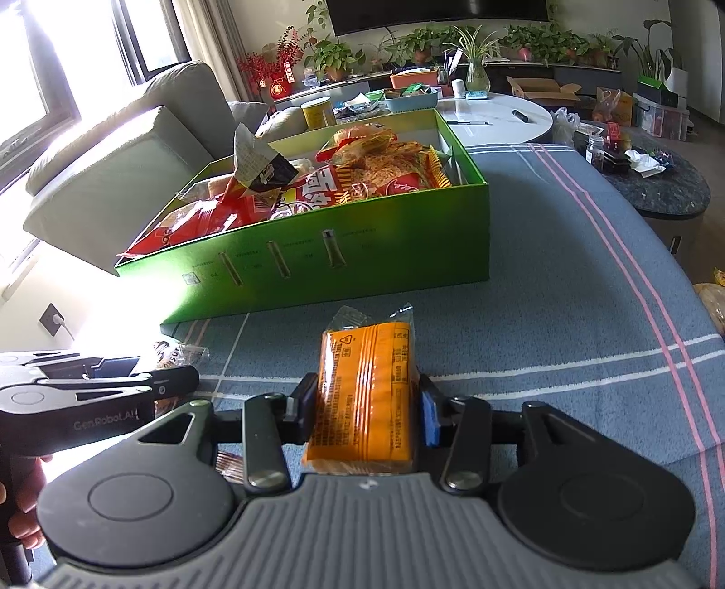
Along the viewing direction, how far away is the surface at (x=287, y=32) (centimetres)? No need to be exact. Roughly 172 cm from the viewpoint.
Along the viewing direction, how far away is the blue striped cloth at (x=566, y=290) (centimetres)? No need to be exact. Roughly 18 cm from the viewpoint.
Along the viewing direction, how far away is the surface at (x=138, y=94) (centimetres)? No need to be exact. Roughly 43 cm from the viewpoint.
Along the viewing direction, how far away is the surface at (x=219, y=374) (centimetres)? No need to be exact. Roughly 20 cm from the viewpoint.
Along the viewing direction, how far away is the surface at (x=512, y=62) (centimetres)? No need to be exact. Roughly 168 cm from the viewpoint.
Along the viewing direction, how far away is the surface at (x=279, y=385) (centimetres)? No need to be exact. Roughly 18 cm from the viewpoint.
